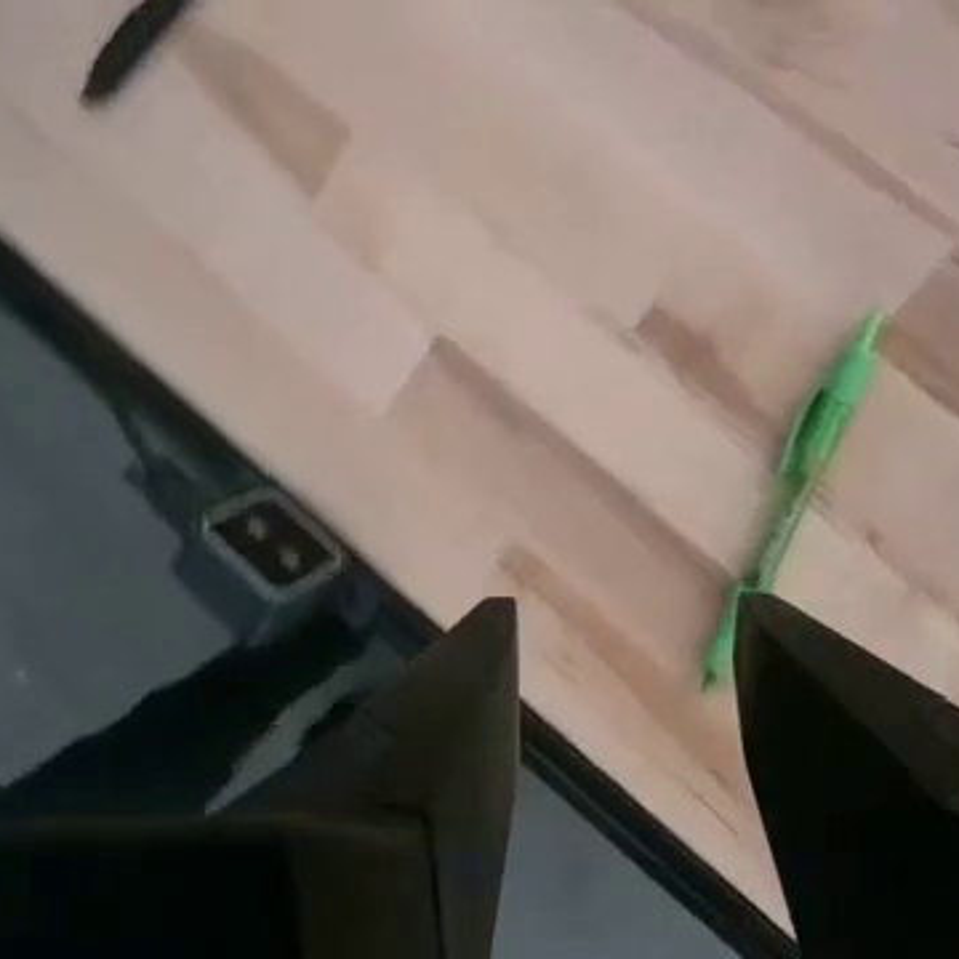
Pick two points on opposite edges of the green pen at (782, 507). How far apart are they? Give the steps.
Physical size ≈ 13.8 cm
Endpoints: (703, 673), (877, 310)
Apparent size = √((877 − 703)² + (673 − 310)²) = 403 px
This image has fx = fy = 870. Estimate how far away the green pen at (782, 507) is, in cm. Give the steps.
Depth = focal length × physical size ÷ apparent size = 870 × 13.8 ÷ 403 = 29.8 cm
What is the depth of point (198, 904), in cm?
3.5
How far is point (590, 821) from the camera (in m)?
0.344
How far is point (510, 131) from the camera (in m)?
0.297
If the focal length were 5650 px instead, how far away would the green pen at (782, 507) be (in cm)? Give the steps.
Depth = focal length × physical size ÷ apparent size = 5650 × 13.8 ÷ 403 = 193.5 cm
